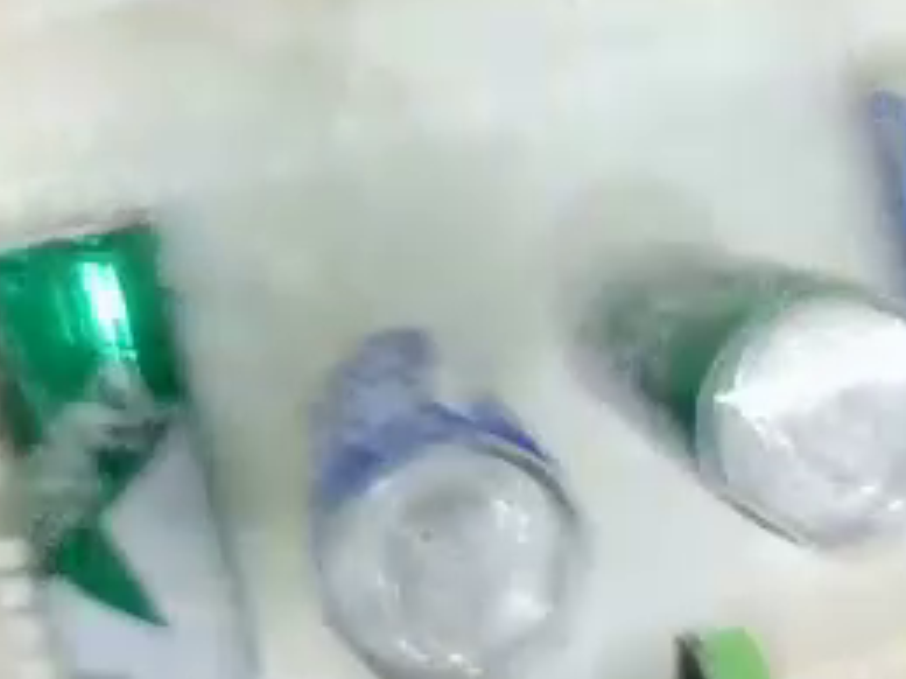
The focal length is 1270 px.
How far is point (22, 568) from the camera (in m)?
0.351
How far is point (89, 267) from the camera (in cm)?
32.2
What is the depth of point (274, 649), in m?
0.366
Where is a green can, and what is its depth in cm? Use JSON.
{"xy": [145, 614], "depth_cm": 34.3}
